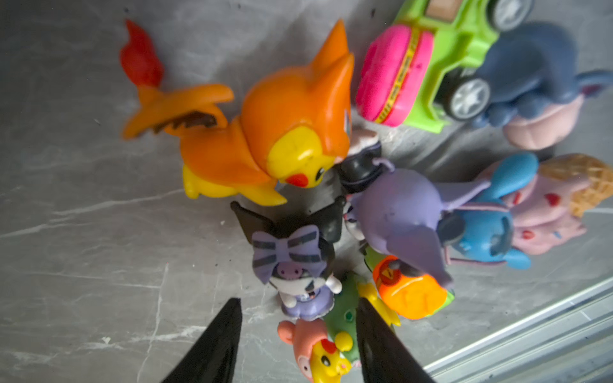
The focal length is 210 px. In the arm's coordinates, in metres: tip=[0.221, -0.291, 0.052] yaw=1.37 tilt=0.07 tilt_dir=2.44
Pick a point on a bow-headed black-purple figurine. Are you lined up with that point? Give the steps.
Bow-headed black-purple figurine: at (292, 245)
Spot straight below the gripper: (299, 295)
Offset right in the picture: about -0.003 m
Offset up in the picture: about 0.029 m
Picture right, in the arm's axes = (cos(yaw), sin(yaw)) = (cos(1.37), sin(1.37)) = (0.199, 0.980)
Picture up, in the arm's axes = (-sin(yaw), cos(yaw)) = (-0.980, 0.199)
Move = offset right * picture right + offset up * picture up = -0.003 * (0.199, 0.980) + 0.029 * (-0.980, 0.199) = (-0.029, 0.003) m
Target = tip + move = (0.221, -0.291) + (-0.029, 0.003) = (0.192, -0.288) m
Distance to move = sqrt((-0.029)^2 + 0.003^2) = 0.029 m
Lined up (within 0.02 m)? 0.029 >= 0.02, so no
